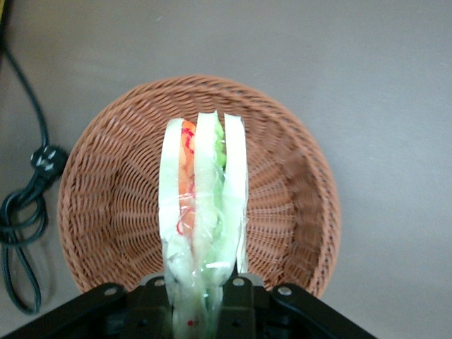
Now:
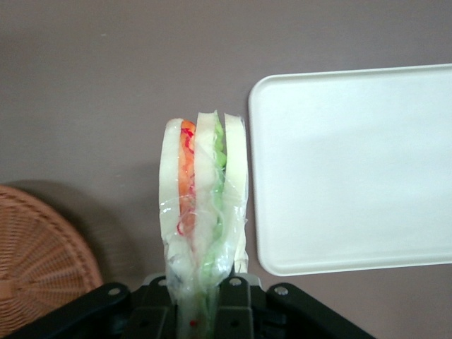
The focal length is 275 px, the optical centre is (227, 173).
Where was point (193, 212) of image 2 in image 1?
moved
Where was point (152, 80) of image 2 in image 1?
out of view
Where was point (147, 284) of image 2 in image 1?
on the gripper
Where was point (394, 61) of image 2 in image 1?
out of view
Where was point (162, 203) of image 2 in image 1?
moved
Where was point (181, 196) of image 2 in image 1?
moved
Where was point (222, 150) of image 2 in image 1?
moved
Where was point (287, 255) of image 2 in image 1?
out of view
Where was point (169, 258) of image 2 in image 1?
moved
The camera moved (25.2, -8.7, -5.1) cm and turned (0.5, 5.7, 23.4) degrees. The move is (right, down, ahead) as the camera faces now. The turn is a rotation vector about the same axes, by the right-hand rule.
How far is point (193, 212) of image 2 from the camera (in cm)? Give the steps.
In image 1: it moved, so can't triangulate
Depth ≈ 13.2 cm
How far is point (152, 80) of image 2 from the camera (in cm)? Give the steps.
In image 1: out of view, so can't triangulate
Depth ≈ 35.7 cm
